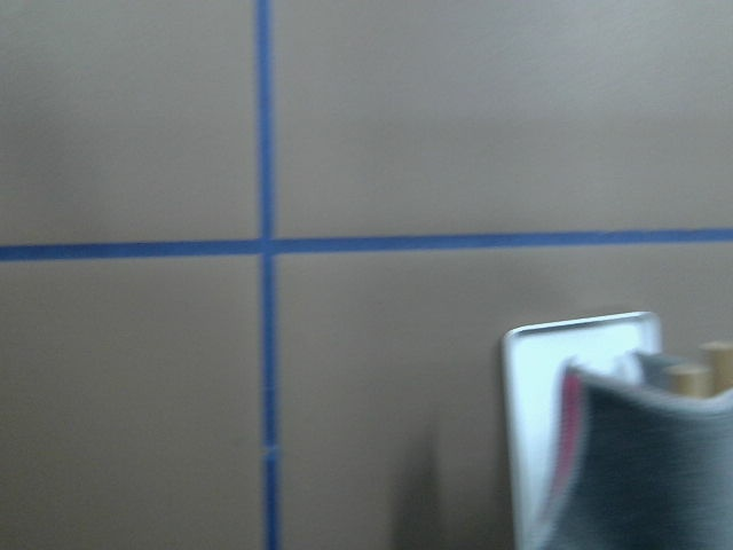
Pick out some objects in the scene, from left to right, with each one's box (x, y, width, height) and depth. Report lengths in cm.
white tray: [503, 312, 158, 238], 36.9 cm
dark gray cloth: [531, 369, 202, 181], 24.4 cm

